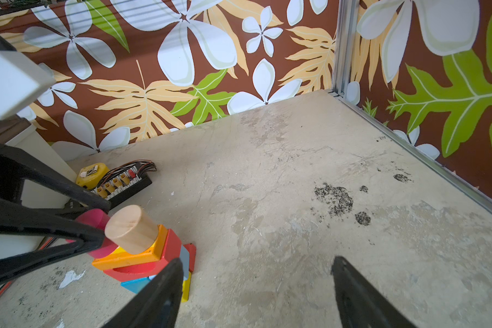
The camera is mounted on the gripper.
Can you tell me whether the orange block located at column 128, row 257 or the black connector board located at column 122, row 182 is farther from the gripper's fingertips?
The black connector board
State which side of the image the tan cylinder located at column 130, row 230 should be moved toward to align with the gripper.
Right
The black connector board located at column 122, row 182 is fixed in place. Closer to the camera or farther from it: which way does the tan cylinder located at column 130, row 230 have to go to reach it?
Farther
